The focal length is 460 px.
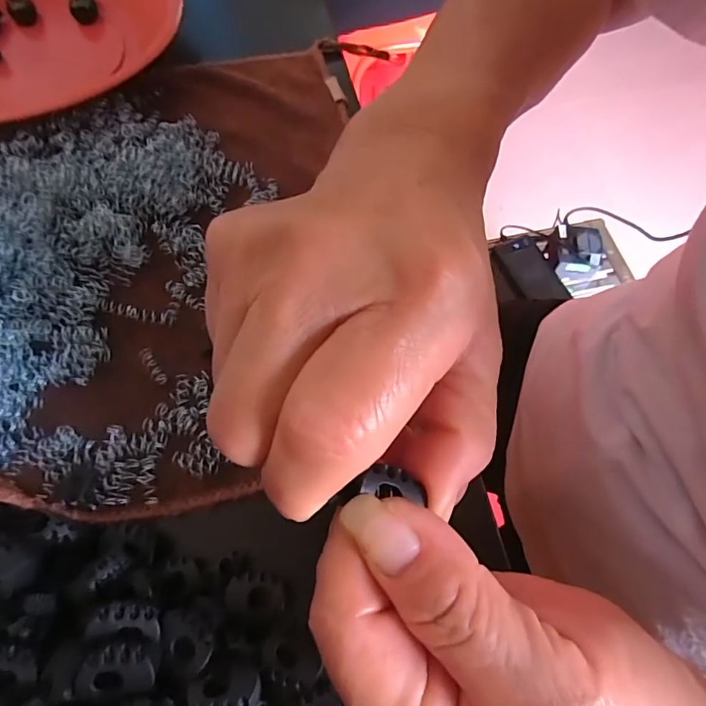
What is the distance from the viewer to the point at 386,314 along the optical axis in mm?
96

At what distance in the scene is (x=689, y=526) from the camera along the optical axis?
0.221m

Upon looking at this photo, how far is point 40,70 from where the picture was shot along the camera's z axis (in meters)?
0.318

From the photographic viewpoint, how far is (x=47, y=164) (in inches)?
9.65

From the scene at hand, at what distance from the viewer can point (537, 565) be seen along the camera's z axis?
290 millimetres

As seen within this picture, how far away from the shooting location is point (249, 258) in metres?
0.113

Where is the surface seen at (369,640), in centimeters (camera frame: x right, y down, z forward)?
(0.4, 6.6, 10.4)

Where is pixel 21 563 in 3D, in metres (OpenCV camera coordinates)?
(-0.111, 0.071, 0.159)

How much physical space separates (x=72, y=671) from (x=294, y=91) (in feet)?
0.995

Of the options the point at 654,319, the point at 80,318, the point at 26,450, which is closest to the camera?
the point at 26,450

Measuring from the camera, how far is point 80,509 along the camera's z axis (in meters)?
0.181

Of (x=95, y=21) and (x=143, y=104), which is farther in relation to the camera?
(x=95, y=21)

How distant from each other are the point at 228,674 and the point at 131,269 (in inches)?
7.18

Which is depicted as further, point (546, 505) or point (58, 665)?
point (546, 505)

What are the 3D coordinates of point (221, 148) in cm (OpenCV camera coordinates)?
(-7.3, -11.5, 26.6)

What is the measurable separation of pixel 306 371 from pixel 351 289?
0.020 m

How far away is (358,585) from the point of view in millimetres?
109

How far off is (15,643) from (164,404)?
0.090 metres

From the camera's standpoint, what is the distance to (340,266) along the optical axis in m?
0.100

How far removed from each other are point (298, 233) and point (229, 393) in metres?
0.040

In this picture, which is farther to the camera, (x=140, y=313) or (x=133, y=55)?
(x=133, y=55)

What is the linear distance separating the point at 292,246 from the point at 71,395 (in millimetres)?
153

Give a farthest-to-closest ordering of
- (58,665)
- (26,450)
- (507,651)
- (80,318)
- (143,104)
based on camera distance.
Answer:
1. (143,104)
2. (80,318)
3. (26,450)
4. (58,665)
5. (507,651)
